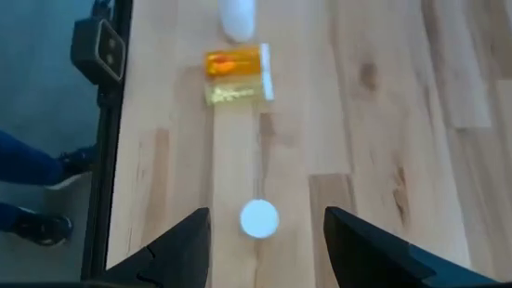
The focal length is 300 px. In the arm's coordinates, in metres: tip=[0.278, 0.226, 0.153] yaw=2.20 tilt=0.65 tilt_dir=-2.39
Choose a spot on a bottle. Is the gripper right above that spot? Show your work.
Bottle: at (259, 218)
Spot straight below the gripper: (273, 240)
Gap right in the image ≈ -0.008 m
Gap up in the image ≈ 0.012 m
Image right, in the arm's axes = (cos(yaw), sin(yaw)) = (cos(2.20), sin(2.20)) = (-0.589, 0.808)
Image up, in the arm's axes = (-sin(yaw), cos(yaw)) = (-0.808, -0.589)
Move = gap right × image right + gap up × image up = -0.008 × (-0.589, 0.808) + 0.012 × (-0.808, -0.589) = (-0.005, -0.014) m
Target = tip + move = (0.278, 0.226) + (-0.005, -0.014) = (0.273, 0.212) m
Length of the move = √((-0.005)² + (-0.014)²) = 0.015 m
Lined up (within 0.02 m)? 0.015 < 0.02, so yes
